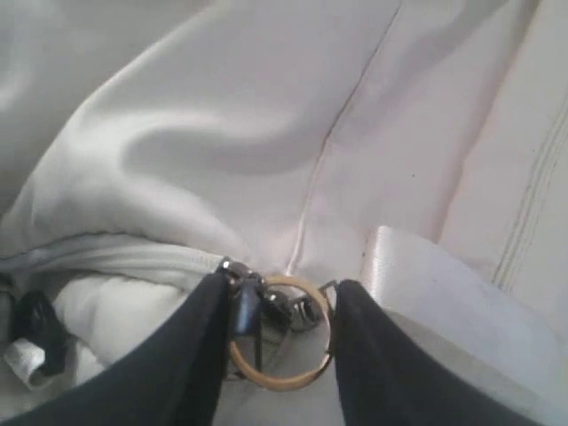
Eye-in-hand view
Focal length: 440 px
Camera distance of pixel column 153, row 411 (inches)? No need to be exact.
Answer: The camera is 2in from pixel column 153, row 411.
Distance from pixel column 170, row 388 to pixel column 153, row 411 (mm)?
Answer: About 6mm apart.
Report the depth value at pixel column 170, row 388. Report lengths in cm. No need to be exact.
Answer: Depth: 7cm.
